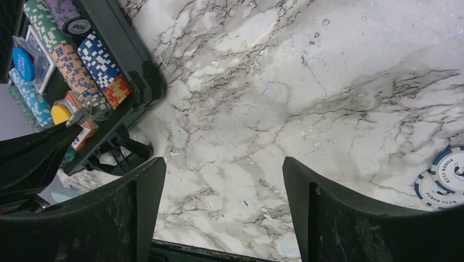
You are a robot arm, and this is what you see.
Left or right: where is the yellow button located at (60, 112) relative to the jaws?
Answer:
left
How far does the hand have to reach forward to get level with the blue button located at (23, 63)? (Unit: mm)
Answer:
216 mm
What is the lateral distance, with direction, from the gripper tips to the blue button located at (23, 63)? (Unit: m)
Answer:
left by 0.300 m
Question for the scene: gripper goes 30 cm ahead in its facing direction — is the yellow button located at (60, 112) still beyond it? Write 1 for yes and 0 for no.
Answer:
0
